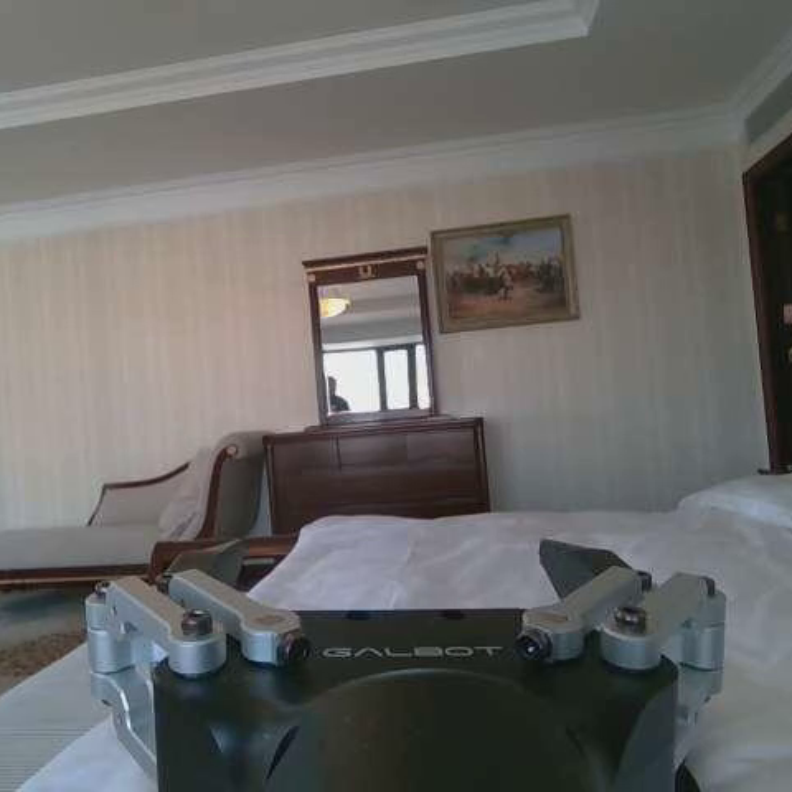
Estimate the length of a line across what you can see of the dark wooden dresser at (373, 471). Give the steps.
True size ≈ 112.4 cm
Edge pixels: (269, 483), (484, 460)
Size in pixels = √((484 - 269)² + (483 - 460)²) = 216 px
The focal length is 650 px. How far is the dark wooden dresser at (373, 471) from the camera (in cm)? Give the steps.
Depth = focal length · true size / size in pixels = 650 · 112.4 / 216 = 338.2 cm
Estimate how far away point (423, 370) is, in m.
3.772
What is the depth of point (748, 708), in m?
0.613
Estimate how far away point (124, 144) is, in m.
3.432
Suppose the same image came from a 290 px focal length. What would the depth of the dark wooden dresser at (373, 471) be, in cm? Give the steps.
Depth = focal length · true size / size in pixels = 290 · 112.4 / 216 = 150.9 cm
